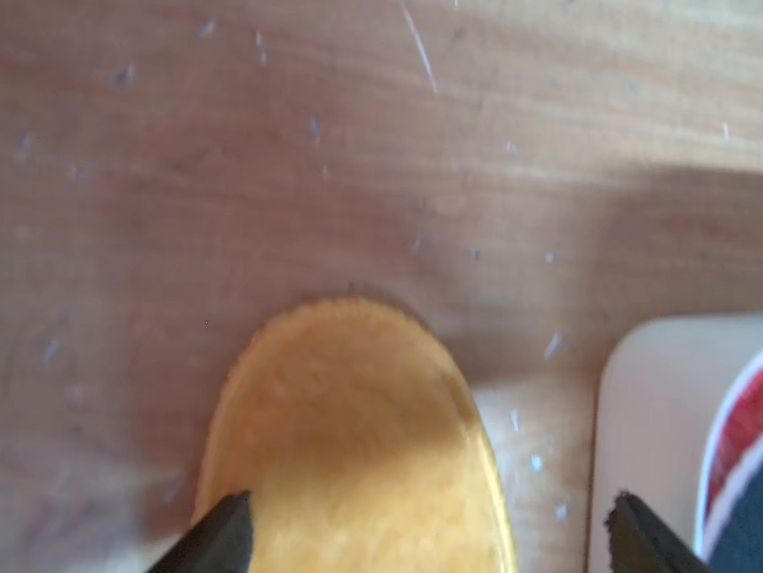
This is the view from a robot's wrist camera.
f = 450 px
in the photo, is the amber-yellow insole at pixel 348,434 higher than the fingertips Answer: yes
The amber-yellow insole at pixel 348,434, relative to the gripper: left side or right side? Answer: left
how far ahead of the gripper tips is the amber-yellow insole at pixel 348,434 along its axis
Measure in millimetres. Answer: 10 mm
